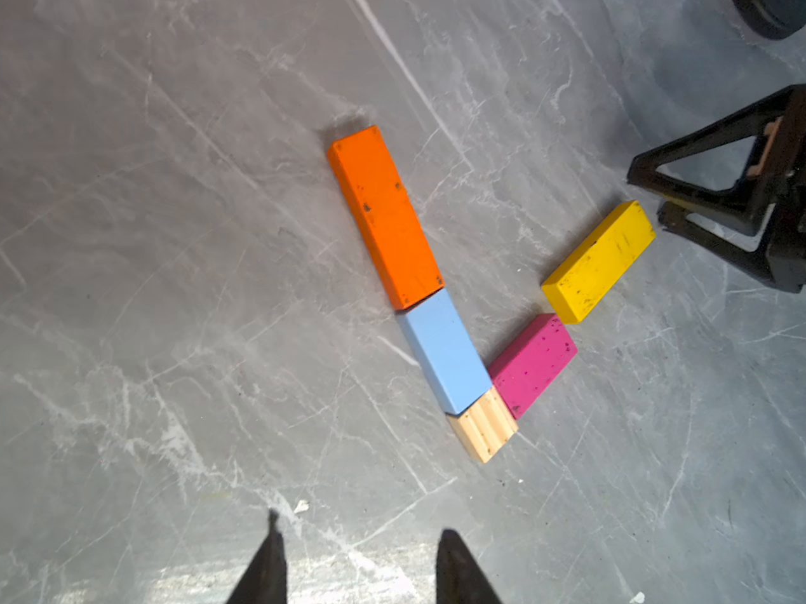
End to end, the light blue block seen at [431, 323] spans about 2.4 inches.
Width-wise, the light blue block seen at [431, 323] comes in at 1.2 inches.
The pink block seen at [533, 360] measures 1.3 inches across.
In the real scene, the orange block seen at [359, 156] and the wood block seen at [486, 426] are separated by 6.1 inches, point to point.
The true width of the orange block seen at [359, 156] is 1.2 inches.
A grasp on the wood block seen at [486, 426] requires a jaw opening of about 1.3 inches.
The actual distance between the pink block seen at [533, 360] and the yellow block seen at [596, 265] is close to 3.0 inches.
